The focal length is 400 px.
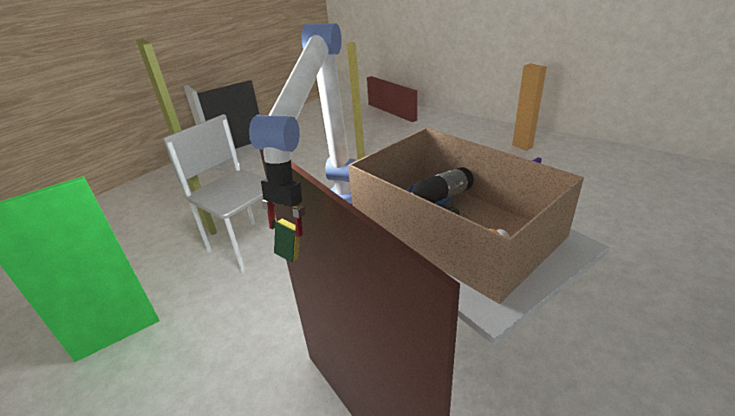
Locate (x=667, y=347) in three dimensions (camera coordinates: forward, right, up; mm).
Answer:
(1923, 1433, -664)

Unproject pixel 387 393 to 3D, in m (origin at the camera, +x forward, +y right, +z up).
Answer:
(1.268, 0.061, -0.585)

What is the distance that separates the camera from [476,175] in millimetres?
1472

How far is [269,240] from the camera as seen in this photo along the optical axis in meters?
2.837

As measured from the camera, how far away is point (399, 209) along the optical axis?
1.242m

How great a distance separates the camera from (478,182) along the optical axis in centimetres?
148.0

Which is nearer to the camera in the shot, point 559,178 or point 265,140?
point 265,140

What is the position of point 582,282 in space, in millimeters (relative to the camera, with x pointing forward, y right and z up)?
(2306, 1232, -424)

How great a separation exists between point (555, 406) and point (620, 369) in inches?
15.35

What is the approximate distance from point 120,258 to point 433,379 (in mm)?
1742

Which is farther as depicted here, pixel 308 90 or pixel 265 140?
pixel 308 90

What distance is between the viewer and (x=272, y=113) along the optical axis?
1023mm

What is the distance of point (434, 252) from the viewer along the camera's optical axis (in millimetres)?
1203

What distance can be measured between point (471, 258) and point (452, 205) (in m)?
0.420

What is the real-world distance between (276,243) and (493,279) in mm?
610

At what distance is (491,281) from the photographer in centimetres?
107.5

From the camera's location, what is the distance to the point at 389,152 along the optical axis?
1.461 metres

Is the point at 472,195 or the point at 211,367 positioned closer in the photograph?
the point at 472,195

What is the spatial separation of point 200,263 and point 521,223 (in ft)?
6.934

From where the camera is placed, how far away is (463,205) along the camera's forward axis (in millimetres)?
1484

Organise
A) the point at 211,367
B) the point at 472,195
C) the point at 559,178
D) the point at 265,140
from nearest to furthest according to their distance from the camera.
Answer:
the point at 265,140 < the point at 559,178 < the point at 472,195 < the point at 211,367

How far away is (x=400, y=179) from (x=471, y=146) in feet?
0.972

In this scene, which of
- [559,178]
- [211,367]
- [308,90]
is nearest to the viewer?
[308,90]
